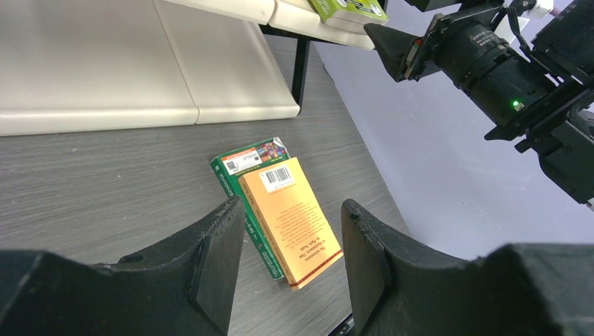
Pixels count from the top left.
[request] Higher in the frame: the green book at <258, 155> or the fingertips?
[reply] The green book at <258, 155>.
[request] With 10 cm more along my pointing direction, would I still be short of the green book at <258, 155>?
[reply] Yes.
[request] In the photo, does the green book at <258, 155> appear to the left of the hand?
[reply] Yes.
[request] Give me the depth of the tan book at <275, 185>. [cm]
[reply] About 45.2 cm.
